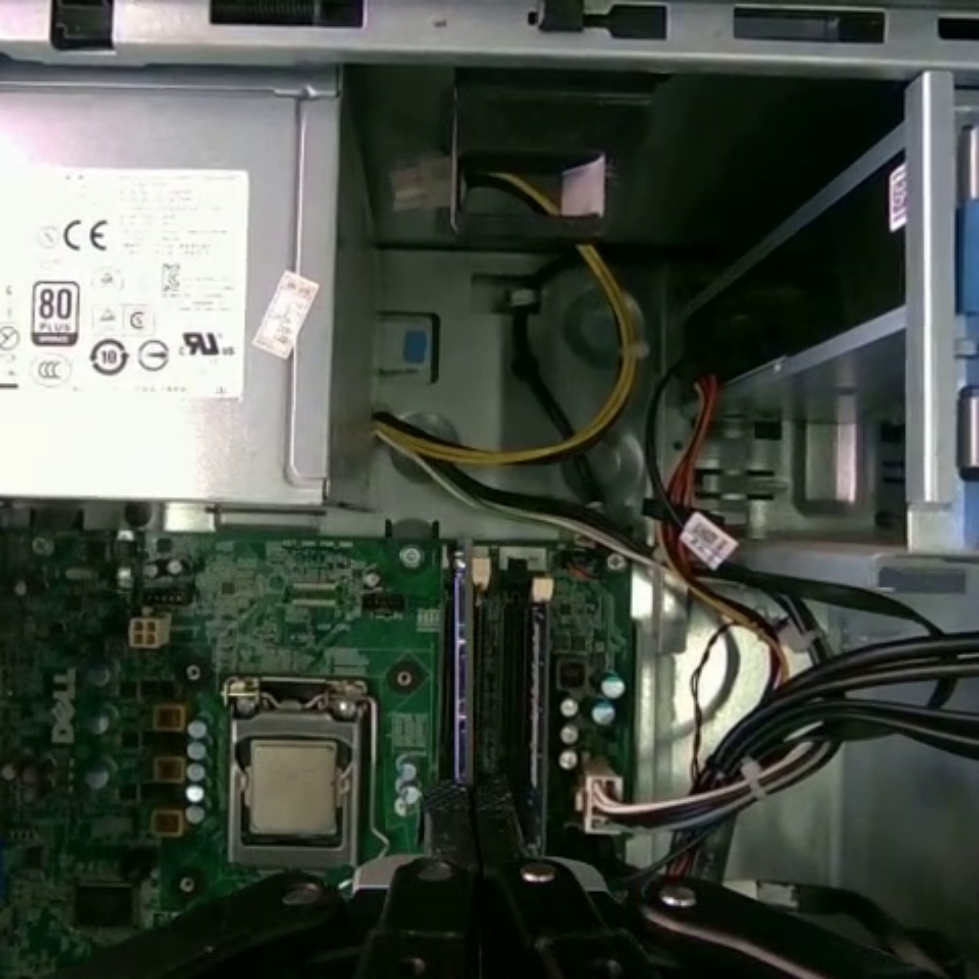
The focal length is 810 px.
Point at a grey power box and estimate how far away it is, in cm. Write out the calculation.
Pixel: (37, 274)
Opposite edges: (69, 499), (72, 72)
Span in the image = √((72 − 69)² + (499 − 72)²) = 427 px
Real span ≈ 7.9 cm
Distance from the camera = focal length × real span / span in the image = 810 × 7.9 / 427 = 15.0 cm
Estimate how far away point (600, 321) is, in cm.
29.9
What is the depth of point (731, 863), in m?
0.296
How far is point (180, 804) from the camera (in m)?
0.284
